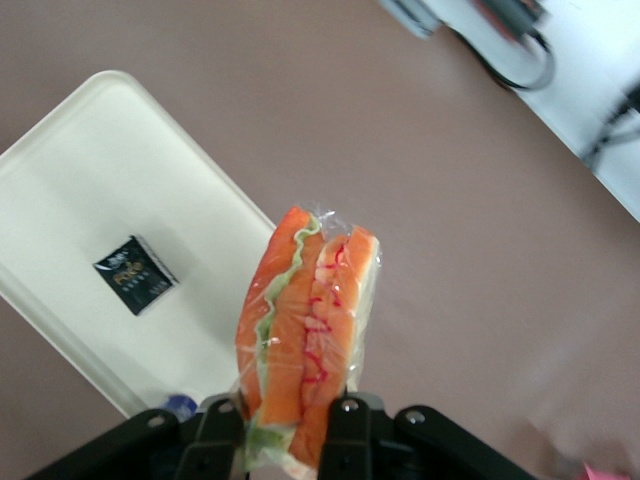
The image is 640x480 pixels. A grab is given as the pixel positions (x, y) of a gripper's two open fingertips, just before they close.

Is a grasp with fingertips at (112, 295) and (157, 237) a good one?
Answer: Yes

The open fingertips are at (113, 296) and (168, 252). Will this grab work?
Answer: Yes

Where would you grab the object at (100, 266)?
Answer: [[114, 296], [168, 253]]

